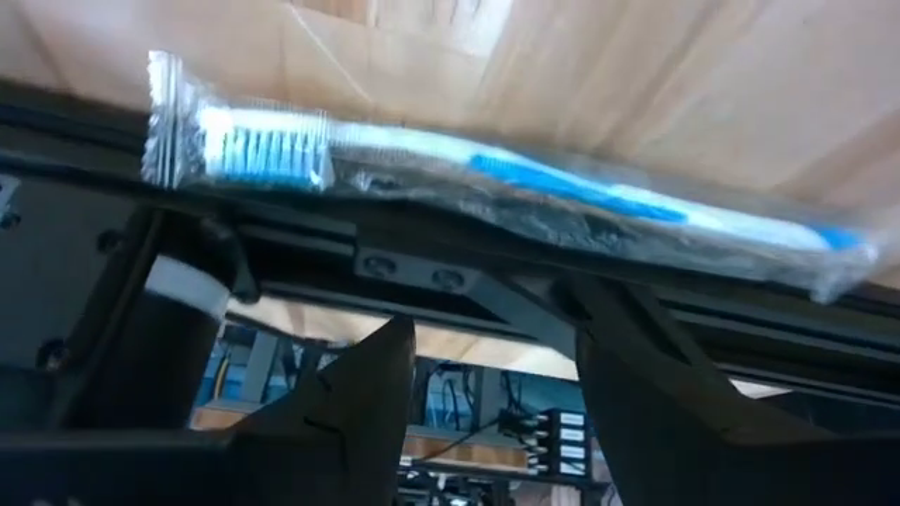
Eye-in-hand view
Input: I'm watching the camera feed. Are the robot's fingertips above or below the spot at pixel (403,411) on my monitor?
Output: above
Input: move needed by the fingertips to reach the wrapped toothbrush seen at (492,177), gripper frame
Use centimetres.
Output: 0.0 left / 3.5 up / 1.9 forward
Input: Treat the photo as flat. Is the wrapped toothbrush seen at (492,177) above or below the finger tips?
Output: above
